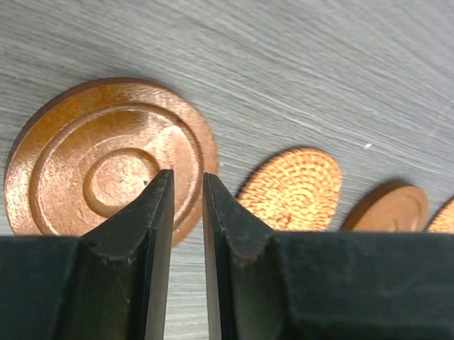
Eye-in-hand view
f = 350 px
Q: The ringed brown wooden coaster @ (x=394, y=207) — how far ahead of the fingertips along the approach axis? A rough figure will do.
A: 7cm
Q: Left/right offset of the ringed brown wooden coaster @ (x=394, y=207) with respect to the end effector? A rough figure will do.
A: Right 18cm
